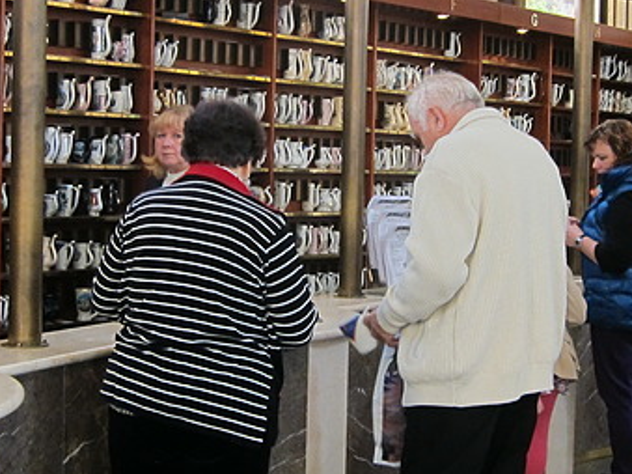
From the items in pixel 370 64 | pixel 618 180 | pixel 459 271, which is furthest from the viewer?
pixel 370 64

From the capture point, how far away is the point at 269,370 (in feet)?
10.3

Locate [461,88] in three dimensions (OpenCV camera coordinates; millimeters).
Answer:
(388, -396, 3239)

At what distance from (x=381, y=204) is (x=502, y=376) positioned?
1549mm

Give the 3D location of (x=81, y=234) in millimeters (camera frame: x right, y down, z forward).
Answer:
(-1406, -18, 7267)

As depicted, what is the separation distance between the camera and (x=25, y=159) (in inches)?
137

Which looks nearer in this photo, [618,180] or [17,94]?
[17,94]

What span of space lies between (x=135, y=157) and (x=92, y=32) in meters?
0.78

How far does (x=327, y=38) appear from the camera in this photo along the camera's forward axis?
8.45 m

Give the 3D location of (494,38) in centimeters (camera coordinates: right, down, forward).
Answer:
(149, -166, 1010)

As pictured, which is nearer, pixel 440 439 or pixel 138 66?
pixel 440 439

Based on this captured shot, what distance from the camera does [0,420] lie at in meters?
3.02

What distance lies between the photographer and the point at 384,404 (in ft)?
11.6

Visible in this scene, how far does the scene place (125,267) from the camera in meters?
3.14

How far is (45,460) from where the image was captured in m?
3.23

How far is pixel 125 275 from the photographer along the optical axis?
313 centimetres

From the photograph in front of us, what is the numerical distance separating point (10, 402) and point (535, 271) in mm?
1333

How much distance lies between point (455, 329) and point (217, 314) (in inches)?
23.6

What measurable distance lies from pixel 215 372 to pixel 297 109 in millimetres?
5367

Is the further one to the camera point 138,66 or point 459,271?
point 138,66

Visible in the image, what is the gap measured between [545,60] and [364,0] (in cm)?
589

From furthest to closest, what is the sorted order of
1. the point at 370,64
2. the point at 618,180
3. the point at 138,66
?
the point at 370,64 → the point at 138,66 → the point at 618,180

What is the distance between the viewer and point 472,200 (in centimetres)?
302
